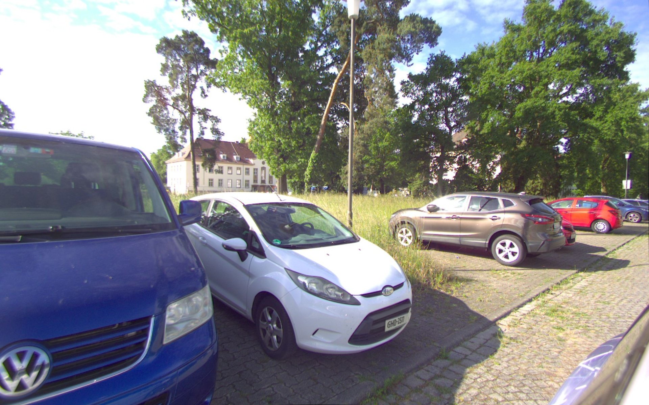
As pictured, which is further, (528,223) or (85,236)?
(528,223)

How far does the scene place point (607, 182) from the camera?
215 feet

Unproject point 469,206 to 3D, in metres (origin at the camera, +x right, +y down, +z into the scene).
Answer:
(3.77, 0.20, 8.46)

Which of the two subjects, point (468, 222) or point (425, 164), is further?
point (425, 164)

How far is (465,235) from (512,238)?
3.32 feet

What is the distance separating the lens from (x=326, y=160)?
35903 mm

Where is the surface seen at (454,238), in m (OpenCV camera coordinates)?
(3.34, 0.97, 8.36)

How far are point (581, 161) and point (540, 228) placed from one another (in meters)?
42.3

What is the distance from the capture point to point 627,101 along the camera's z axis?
3646 cm

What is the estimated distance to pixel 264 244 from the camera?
4.94 m

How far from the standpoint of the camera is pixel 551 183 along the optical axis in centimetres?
5642

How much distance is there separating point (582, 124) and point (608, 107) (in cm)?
740

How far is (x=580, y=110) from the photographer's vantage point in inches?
1794

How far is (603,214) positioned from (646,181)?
84.0 meters

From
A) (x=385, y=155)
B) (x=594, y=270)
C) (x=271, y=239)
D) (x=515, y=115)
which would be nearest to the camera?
(x=271, y=239)

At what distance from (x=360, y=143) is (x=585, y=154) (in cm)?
2878

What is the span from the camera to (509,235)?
7430mm

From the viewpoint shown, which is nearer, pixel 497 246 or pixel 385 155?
pixel 497 246

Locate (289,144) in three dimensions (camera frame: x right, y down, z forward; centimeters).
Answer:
(-326, -556, 3593)

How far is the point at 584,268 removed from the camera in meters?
7.25

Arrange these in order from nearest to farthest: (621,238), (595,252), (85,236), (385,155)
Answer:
(85,236), (595,252), (621,238), (385,155)

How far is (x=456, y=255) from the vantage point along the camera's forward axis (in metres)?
8.23

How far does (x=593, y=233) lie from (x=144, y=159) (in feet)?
54.7
